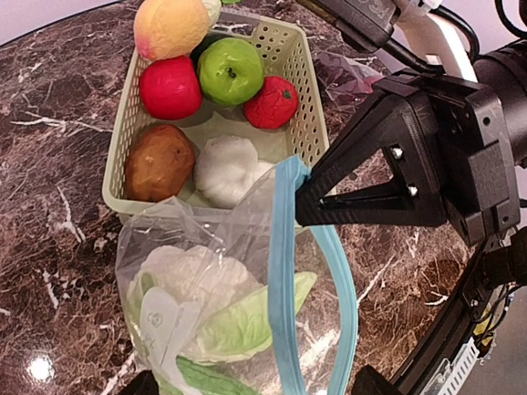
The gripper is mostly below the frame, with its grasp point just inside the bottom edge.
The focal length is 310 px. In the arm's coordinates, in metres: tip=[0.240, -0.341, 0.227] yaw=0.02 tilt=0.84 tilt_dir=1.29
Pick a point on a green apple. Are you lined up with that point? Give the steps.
Green apple: at (231, 67)
Where the gripper would land if lowered vertically: (209, 363)
Error right in the image ~ 0.015 m
Error up in the image ~ 0.267 m
Image right, in the arm's axes = (cos(yaw), sin(yaw)) = (cos(0.02), sin(0.02)) = (1.000, 0.020)
Image up, in the arm's axes = (-sin(yaw), cos(yaw)) = (-0.020, 1.000)
Move = error right * image right + error up * image up = 0.015 * (1.000, 0.020) + 0.267 * (-0.020, 1.000) = (0.010, 0.267) m
Goal = tip + move = (0.240, -0.341) + (0.010, 0.267) = (0.250, -0.074) m
Length of the move = sqrt(0.010**2 + 0.267**2) = 0.267 m
Lined up (within 0.02 m)? 0.267 >= 0.02, so no
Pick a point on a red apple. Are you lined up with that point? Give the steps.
Red apple: at (171, 96)
Where the gripper would land if lowered vertically: (209, 363)
Error right in the image ~ -0.039 m
Error up in the image ~ 0.247 m
Image right, in the arm's axes = (cos(yaw), sin(yaw)) = (cos(0.02), sin(0.02)) = (1.000, 0.020)
Image up, in the arm's axes = (-sin(yaw), cos(yaw)) = (-0.020, 1.000)
Move = error right * image right + error up * image up = -0.039 * (1.000, 0.020) + 0.247 * (-0.020, 1.000) = (-0.044, 0.246) m
Goal = tip + move = (0.240, -0.341) + (-0.044, 0.246) = (0.196, -0.095) m
Length of the move = sqrt((-0.044)**2 + 0.246**2) = 0.250 m
Lined up (within 0.02 m)? 0.250 >= 0.02, so no
